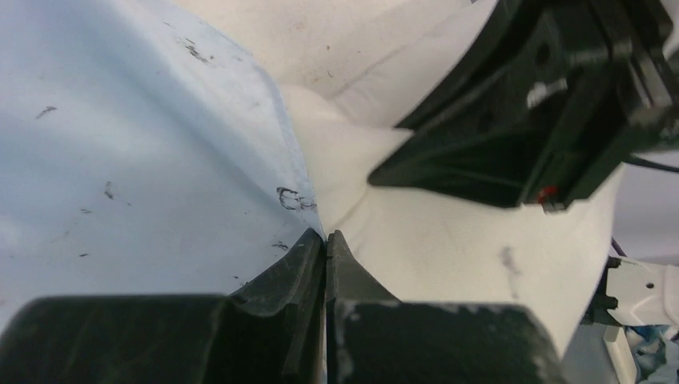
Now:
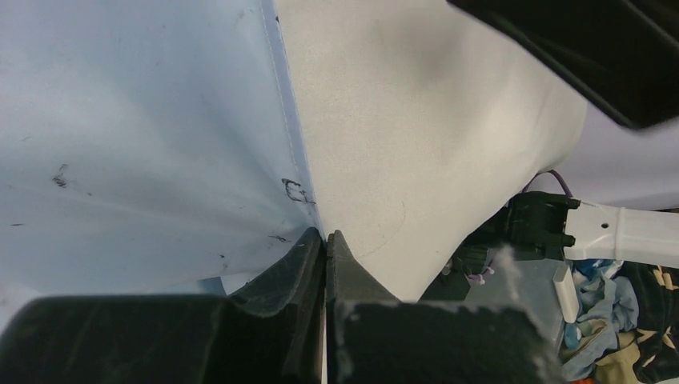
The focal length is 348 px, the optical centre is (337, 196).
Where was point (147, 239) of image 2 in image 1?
hidden
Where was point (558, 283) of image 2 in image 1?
[610, 343]
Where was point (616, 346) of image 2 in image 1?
out of view
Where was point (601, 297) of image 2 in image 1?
[662, 361]
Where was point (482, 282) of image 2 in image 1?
hidden
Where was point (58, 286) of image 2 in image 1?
hidden
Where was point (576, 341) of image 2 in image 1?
out of view
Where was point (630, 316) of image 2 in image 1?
out of view
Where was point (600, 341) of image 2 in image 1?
out of view
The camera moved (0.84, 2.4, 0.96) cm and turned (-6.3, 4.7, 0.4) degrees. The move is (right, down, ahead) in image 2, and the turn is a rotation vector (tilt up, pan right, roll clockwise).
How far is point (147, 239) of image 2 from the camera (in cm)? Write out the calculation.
Match in image 1: hidden, so can't triangulate
Depth ≈ 17.4 cm
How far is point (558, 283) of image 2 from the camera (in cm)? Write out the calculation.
Match in image 1: (610, 343)
Lens distortion: small
Corrected for the turn = (610, 343) rotated by (6.3, -4.7, -0.4) degrees = (559, 291)
Shift in y = 291 - 283 = 8 px, too small to triangulate
Depth ≈ 78.5 cm
